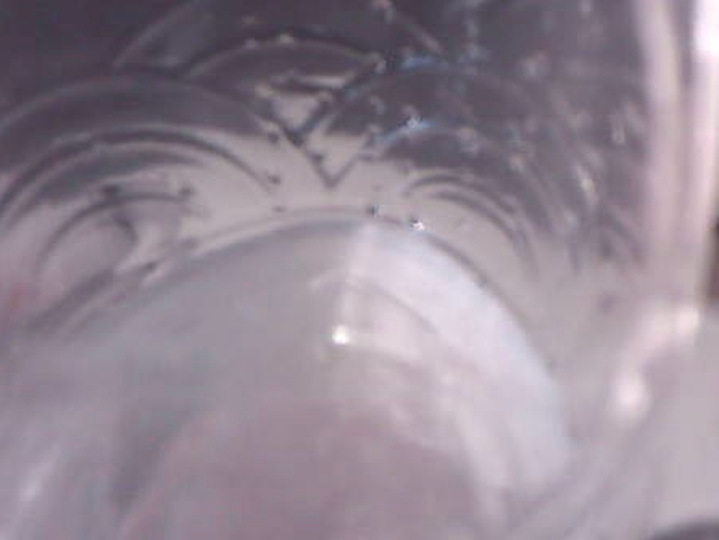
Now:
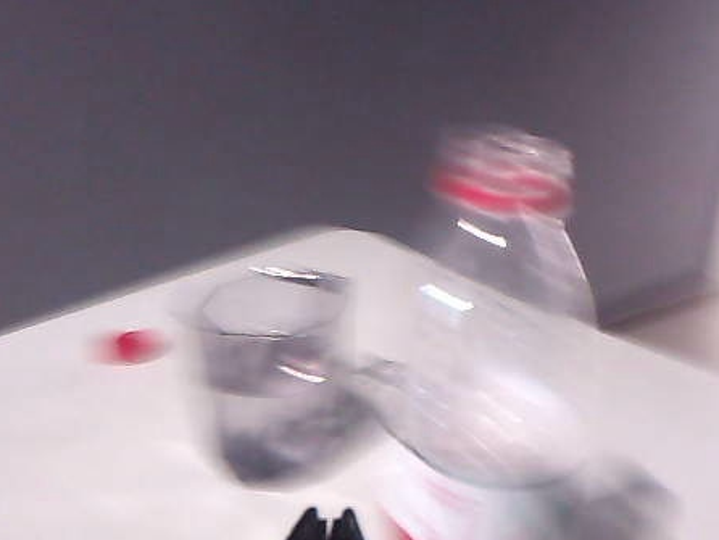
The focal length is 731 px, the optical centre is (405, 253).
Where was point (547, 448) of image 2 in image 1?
moved
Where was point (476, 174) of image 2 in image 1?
moved
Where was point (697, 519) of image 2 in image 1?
out of view
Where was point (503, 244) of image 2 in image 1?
moved
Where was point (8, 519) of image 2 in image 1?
out of view
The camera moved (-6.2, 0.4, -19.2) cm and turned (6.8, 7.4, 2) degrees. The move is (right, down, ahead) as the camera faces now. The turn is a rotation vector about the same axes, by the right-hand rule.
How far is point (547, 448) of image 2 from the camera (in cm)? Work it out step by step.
In image 1: it moved, so can't triangulate
Estimated depth ≈ 24.4 cm
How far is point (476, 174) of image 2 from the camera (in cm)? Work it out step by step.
In image 1: it moved, so can't triangulate
Estimated depth ≈ 21.6 cm
